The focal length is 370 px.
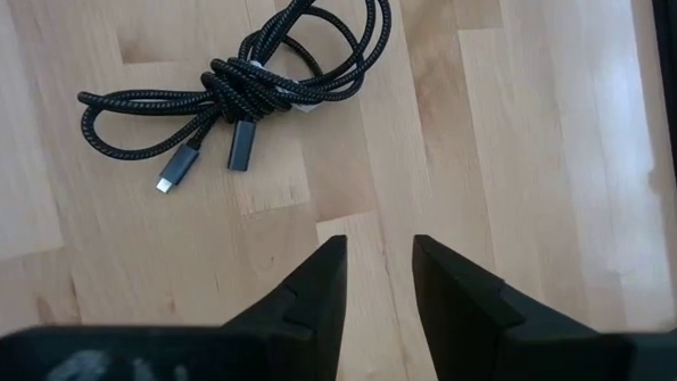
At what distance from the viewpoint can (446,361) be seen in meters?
0.08

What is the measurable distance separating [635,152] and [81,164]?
46.5cm

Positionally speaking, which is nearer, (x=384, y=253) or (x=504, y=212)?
(x=384, y=253)

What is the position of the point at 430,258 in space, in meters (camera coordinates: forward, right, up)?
(0.086, 0.022, -0.016)

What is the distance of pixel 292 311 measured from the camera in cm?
6.2

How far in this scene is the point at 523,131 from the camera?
31.2cm

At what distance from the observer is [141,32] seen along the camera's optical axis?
219mm

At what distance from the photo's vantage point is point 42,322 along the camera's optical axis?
0.20 metres

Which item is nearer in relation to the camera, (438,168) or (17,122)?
(17,122)

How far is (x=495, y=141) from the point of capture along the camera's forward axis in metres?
0.30

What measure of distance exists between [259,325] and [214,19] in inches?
8.92

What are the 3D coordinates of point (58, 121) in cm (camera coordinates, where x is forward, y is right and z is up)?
(20.3, -15.4, 3.8)

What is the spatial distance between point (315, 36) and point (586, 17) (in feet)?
0.89

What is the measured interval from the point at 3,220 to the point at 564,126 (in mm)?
410

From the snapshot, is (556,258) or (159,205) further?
(556,258)

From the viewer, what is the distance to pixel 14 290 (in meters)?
0.20

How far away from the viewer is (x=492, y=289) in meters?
0.07

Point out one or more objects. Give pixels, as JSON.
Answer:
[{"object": "black braided cable", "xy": [250, 85]}]
